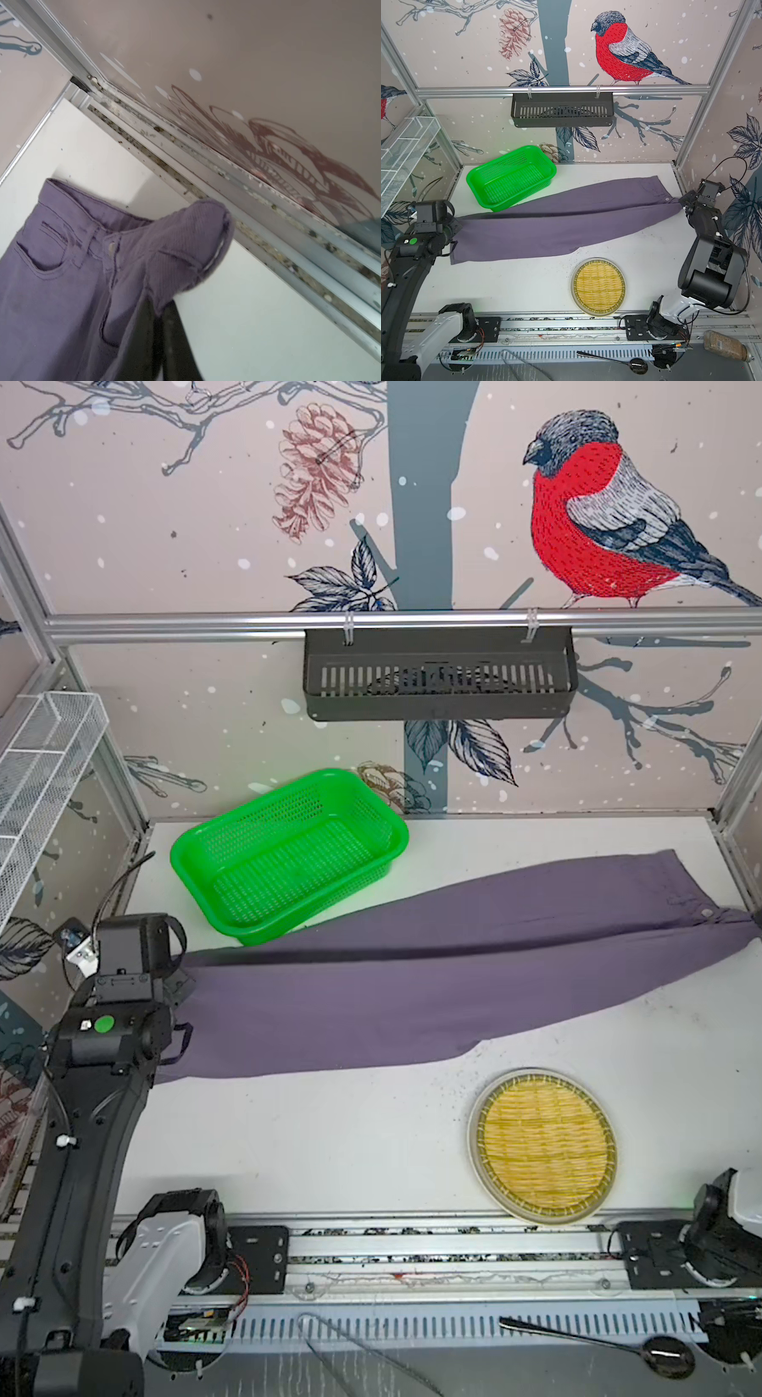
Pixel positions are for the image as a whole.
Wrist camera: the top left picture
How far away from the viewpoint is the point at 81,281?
23.8 cm

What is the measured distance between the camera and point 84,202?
0.27 metres

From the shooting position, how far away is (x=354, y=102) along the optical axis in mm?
85

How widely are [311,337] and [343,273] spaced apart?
0.08 metres

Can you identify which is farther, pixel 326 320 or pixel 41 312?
pixel 41 312

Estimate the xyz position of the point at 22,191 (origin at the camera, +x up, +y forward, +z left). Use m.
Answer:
(-0.001, 0.305, 0.268)

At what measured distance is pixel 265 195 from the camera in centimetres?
26.8

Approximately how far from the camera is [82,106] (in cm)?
33.4

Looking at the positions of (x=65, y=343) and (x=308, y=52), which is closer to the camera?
(x=308, y=52)

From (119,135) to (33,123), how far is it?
0.19m

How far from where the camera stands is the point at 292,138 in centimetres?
13.3

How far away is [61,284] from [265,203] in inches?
10.30

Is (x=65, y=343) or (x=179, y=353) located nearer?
(x=179, y=353)

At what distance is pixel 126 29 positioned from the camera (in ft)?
0.47

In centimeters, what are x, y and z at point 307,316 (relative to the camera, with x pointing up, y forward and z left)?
(-9.4, 19.0, -9.1)

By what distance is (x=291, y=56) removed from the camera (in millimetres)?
83

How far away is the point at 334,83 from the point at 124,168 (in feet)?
0.75
